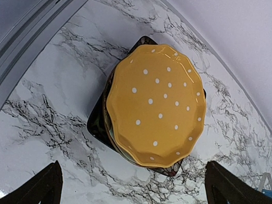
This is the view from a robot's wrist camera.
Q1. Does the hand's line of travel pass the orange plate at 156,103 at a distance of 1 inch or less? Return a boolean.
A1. False

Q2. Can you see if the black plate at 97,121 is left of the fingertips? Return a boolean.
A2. True

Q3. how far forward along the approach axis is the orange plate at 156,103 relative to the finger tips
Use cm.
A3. 17.1 centimetres along the approach axis.

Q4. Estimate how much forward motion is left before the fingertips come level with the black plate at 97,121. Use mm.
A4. It's 133 millimetres.

